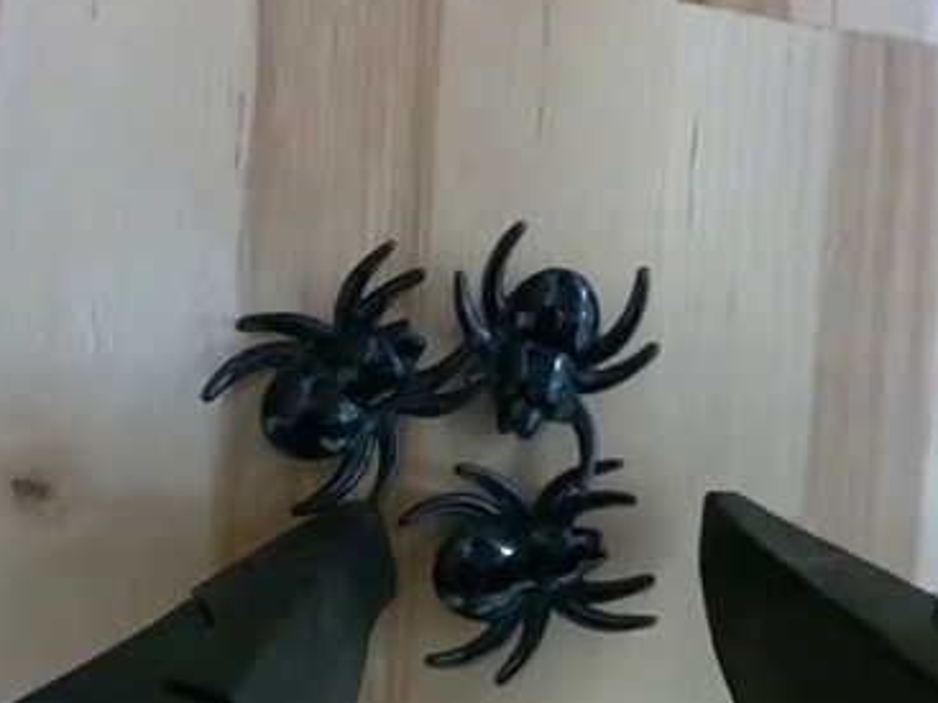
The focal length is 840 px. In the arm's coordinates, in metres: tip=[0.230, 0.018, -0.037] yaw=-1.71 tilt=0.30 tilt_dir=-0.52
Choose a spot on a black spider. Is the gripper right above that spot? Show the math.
Black spider: at (341, 392)
Spot straight below the gripper: (555, 546)
Offset right in the picture ≈ -0.027 m
Offset up in the picture ≈ 0.021 m
Picture right, in the arm's axes = (cos(yaw), sin(yaw)) = (cos(-1.71), sin(-1.71)) = (-0.139, -0.990)
Picture up, in the arm's axes = (-sin(yaw), cos(yaw)) = (0.990, -0.139)
Move = offset right × picture right + offset up × picture up = -0.027 × (-0.139, -0.990) + 0.021 × (0.990, -0.139) = (0.025, 0.024) m
Target = tip + move = (0.230, 0.018) + (0.025, 0.024) = (0.255, 0.042) m
Length of the move = √(0.025² + 0.024²) = 0.035 m
Lined up (within 0.02 m)? 0.035 ≥ 0.02, so no
